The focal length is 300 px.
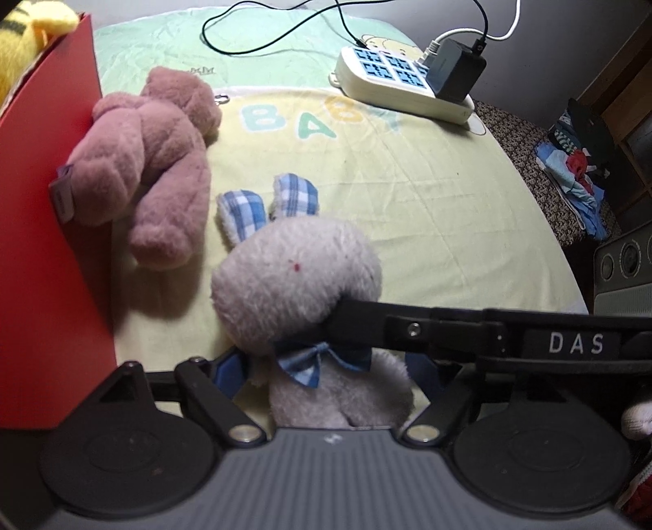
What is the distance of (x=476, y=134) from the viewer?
1.091 feet

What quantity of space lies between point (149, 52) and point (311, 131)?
0.863ft

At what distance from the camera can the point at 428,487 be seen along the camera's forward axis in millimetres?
44

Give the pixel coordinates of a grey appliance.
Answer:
[623, 265]

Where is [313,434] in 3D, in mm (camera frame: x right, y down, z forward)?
(-5, 37, 62)

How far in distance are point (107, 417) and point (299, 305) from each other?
0.07 meters

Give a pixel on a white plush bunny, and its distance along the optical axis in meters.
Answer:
(294, 281), 0.106 meters

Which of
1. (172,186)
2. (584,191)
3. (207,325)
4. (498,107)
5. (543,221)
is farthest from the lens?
(498,107)

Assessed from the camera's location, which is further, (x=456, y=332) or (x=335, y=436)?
(x=456, y=332)

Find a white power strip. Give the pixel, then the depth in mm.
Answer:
[403, 82], 276 mm

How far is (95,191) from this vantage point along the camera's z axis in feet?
0.30

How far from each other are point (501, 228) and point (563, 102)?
1032 millimetres

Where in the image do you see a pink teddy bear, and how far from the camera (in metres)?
(142, 159), 0.116 metres

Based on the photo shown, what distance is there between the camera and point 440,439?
59mm

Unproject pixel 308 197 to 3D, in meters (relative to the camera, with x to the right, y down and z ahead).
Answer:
(-0.017, -0.044, 0.178)

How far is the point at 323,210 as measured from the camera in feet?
0.69

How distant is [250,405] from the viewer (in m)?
0.14

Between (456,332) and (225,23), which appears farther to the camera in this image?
(225,23)

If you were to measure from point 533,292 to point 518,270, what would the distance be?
0.03 meters

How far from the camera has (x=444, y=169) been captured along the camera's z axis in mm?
276

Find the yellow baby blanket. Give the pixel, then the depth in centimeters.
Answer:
[428,195], 25.1 centimeters

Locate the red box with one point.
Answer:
(44, 244)

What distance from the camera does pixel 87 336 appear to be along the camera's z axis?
102mm
